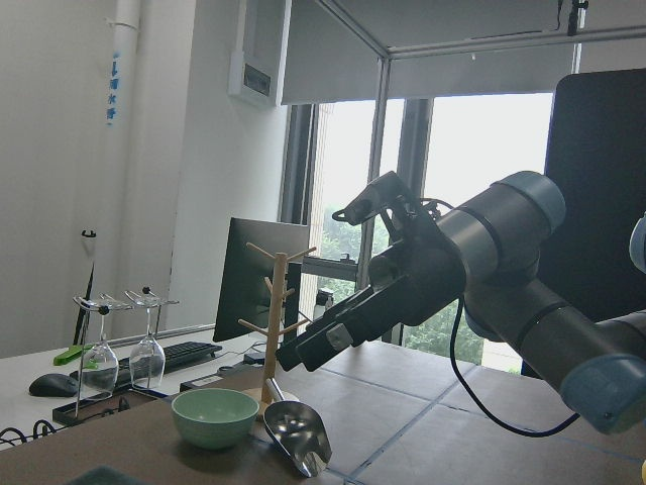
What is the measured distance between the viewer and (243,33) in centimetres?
269.6

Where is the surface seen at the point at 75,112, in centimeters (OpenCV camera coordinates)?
(-135.1, -72.2, 255.1)

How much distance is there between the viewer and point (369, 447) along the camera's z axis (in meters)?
0.776

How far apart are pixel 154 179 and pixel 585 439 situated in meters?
2.258

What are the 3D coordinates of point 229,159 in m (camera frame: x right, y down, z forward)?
(-0.553, -0.507, 2.768)

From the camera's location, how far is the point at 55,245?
2.547 metres

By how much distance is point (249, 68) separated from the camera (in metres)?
2.773

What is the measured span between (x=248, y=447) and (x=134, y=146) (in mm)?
2231

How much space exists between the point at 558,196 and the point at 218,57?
247.9 cm

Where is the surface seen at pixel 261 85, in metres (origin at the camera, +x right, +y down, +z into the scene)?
(-0.378, -0.980, 2.881)

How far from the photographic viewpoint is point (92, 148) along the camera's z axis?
104.59 inches

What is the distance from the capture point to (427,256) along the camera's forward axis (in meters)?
0.452

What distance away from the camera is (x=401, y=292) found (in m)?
0.433

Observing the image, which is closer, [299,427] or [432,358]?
[299,427]

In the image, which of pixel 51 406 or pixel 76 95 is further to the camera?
pixel 76 95

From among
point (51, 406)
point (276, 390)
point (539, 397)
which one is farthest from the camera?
point (539, 397)

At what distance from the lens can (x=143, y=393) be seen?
1.097 meters

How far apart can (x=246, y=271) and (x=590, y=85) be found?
6.179 feet

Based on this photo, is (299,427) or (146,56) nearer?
(299,427)

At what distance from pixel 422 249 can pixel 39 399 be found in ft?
3.261

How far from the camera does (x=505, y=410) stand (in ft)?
3.366

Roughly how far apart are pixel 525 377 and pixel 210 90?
211.8 cm

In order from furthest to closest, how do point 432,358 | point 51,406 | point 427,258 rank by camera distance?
point 432,358, point 51,406, point 427,258
